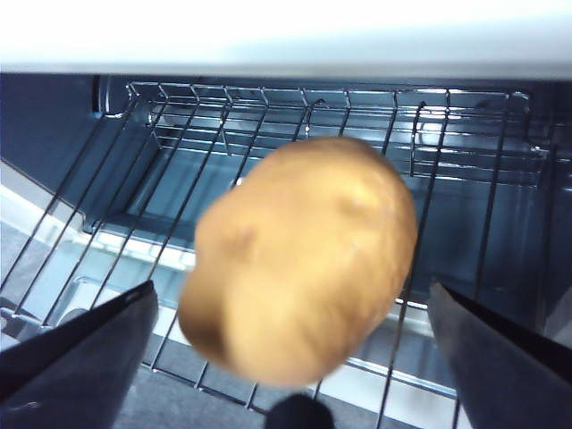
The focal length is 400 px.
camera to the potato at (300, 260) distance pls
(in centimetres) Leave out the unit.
9.8
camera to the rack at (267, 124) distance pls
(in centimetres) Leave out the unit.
27.7
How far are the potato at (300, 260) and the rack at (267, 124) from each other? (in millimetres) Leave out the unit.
194
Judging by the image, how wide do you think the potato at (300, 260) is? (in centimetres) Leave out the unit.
7.1
